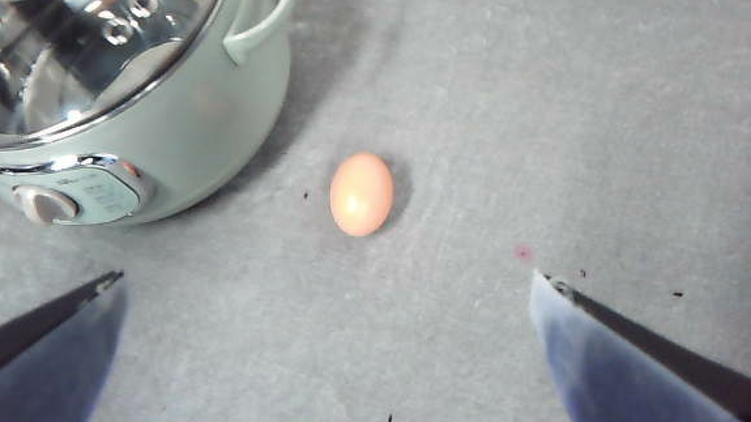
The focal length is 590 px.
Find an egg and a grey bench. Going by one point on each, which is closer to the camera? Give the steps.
Egg: pixel (361, 194), depth ≈ 38.4 cm
Grey bench: pixel (542, 59), depth ≈ 43.8 cm
Comparison: 38.4 < 43.8
Answer: egg
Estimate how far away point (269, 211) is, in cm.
43.4
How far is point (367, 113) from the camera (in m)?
0.452
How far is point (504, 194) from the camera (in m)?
0.398
